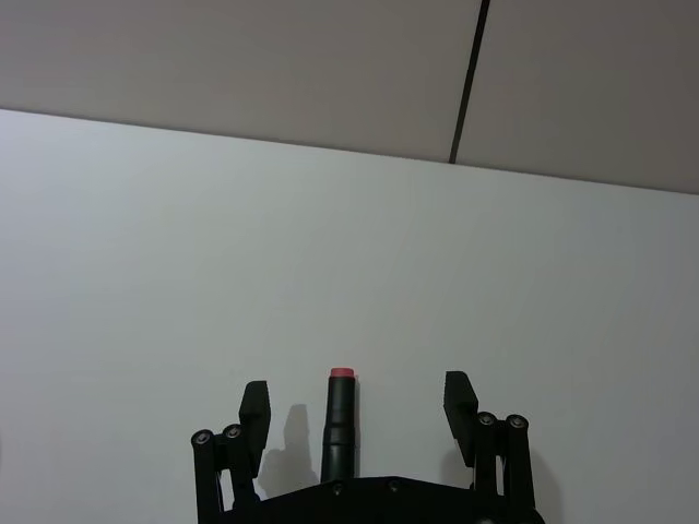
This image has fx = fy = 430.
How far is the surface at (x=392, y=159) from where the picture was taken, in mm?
326
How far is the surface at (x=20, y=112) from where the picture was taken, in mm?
371
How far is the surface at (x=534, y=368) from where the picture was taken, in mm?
249
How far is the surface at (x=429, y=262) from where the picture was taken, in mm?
286
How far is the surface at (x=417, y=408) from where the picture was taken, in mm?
245
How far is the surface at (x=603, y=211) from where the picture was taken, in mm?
295
